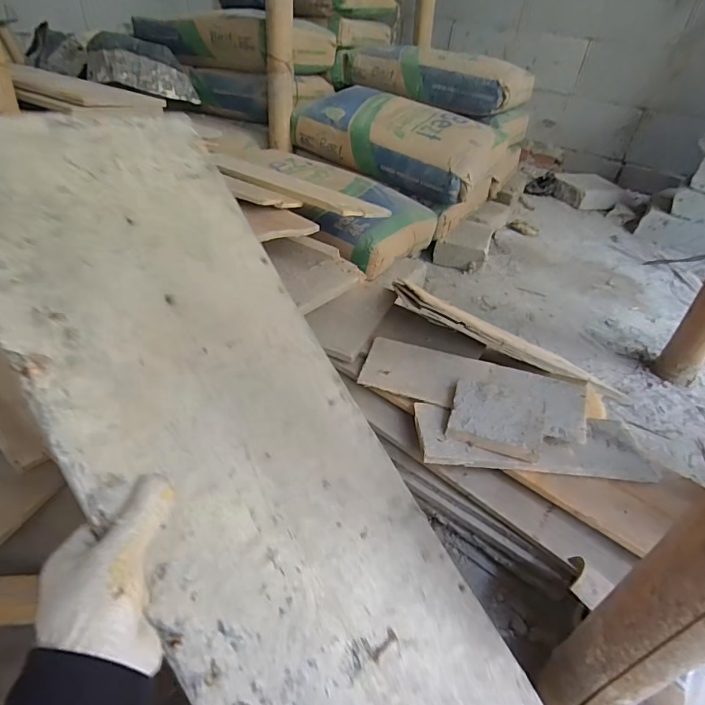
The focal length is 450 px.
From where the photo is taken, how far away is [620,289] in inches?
50.37

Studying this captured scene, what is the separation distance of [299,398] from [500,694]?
0.324 metres

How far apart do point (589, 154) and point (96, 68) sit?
6.160 feet

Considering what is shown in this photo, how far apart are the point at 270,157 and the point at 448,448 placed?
36.57 inches

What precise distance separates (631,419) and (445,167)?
729 millimetres

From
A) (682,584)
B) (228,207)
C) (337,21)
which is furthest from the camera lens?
(337,21)

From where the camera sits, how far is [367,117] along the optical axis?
1.248 metres

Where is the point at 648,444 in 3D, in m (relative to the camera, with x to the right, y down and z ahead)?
(0.564, 0.175, 0.850)

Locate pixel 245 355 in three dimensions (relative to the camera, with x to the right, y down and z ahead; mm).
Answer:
(-96, 2, 401)

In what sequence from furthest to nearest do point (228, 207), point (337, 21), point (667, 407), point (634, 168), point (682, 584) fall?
1. point (634, 168)
2. point (337, 21)
3. point (667, 407)
4. point (228, 207)
5. point (682, 584)

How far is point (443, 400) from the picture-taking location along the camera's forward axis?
27.26 inches

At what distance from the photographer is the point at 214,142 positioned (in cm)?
105.6

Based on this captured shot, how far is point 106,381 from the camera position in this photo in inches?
13.09

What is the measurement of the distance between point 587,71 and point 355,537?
7.138 ft

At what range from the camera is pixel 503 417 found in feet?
2.116

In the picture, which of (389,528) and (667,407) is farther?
(667,407)

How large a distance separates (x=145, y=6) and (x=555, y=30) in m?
1.759

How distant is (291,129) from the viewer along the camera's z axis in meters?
1.313

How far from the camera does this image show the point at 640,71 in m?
1.759

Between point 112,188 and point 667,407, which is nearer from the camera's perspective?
point 112,188

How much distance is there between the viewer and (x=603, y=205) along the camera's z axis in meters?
1.755

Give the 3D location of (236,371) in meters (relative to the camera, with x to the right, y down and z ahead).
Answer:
(-0.101, 0.017, 0.390)

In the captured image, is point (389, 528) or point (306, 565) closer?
point (306, 565)
